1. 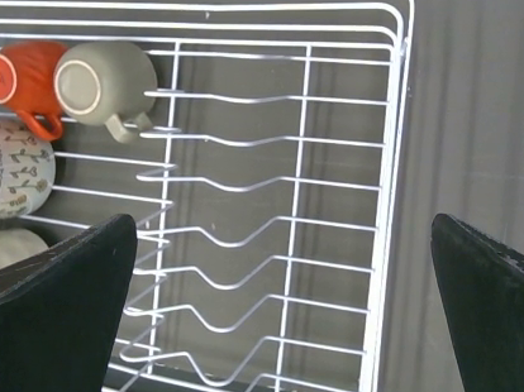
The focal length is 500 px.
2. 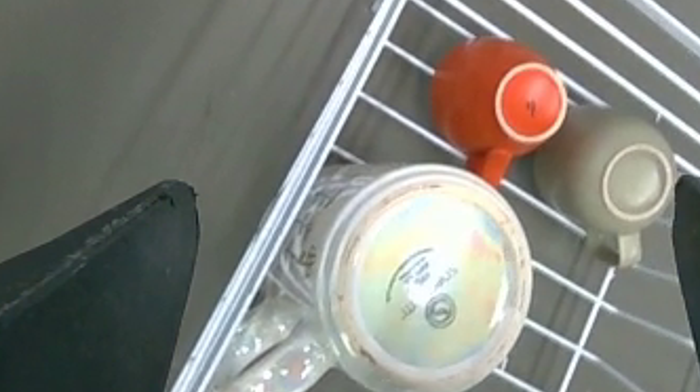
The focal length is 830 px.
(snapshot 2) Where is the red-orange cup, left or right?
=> Right.
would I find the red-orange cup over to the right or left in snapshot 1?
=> Left.
